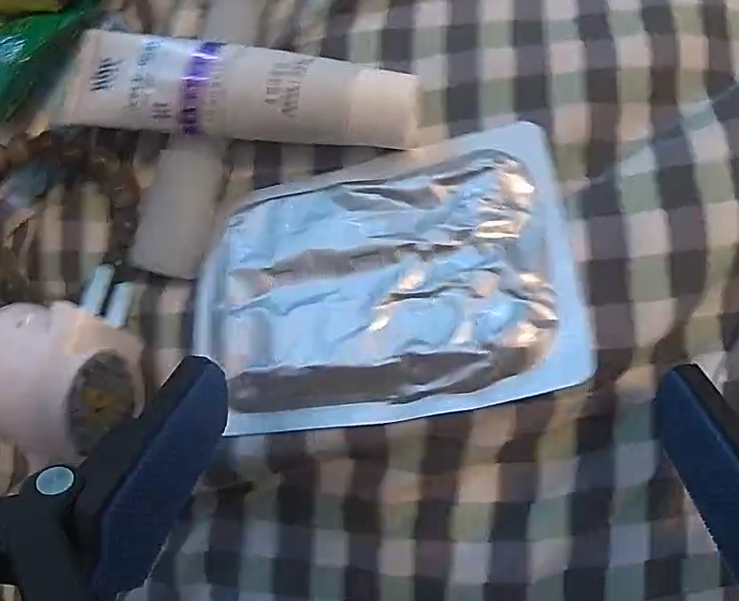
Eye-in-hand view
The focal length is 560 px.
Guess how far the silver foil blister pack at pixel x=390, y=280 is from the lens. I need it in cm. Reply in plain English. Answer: Roughly 12.7 centimeters from the viewpoint.
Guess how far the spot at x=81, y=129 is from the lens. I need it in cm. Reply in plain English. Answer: Roughly 16.8 centimeters from the viewpoint.
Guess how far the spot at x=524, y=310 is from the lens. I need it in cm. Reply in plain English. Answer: Roughly 11.5 centimeters from the viewpoint.
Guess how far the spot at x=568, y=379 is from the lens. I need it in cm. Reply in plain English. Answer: Roughly 10.9 centimeters from the viewpoint.
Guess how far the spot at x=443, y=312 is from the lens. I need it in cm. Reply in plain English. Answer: Roughly 12.1 centimeters from the viewpoint.
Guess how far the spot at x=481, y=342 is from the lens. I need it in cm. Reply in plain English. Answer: Roughly 11.6 centimeters from the viewpoint.
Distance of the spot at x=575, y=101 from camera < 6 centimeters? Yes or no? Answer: No.
